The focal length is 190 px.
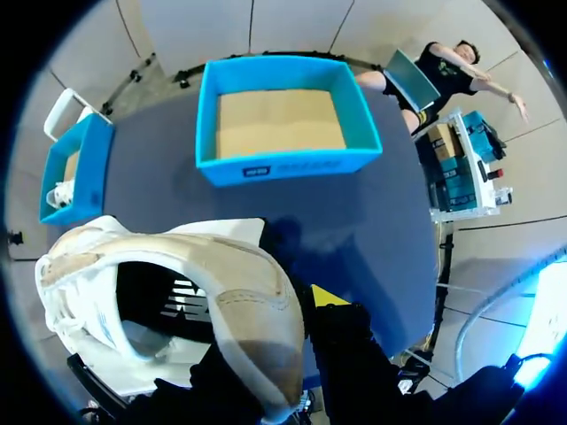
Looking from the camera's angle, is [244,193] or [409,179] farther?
[409,179]

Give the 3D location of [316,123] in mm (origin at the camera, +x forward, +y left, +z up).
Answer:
(479, -60, 268)

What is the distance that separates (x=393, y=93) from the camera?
0.90 meters

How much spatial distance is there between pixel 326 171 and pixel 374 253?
260mm

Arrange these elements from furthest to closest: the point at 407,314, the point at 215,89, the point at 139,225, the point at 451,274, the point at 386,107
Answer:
the point at 451,274 > the point at 386,107 > the point at 407,314 > the point at 215,89 > the point at 139,225

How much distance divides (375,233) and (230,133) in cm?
47.4

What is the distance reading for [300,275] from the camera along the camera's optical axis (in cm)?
43.5

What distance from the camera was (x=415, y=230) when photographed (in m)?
0.52

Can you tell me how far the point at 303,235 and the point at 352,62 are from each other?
2203 mm

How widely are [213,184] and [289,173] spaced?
17.6cm

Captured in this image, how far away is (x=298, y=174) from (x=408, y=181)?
38.4 cm

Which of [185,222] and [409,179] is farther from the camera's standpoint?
[409,179]

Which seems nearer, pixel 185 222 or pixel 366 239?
pixel 185 222

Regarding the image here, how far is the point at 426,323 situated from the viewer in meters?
0.51

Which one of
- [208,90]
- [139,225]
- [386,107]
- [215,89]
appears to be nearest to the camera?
[208,90]

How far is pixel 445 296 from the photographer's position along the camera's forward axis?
1349mm

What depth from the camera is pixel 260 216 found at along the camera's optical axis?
0.43 metres

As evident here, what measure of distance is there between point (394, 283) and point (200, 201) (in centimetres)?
58.8

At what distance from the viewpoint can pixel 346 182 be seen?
0.48 metres

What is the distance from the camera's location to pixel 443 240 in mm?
1530

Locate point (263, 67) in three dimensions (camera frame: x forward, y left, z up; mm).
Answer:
(365, 84, 392)

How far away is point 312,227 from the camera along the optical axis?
17.83 inches

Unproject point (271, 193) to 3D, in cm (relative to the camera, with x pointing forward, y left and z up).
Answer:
(44.1, 5.8, 5.9)
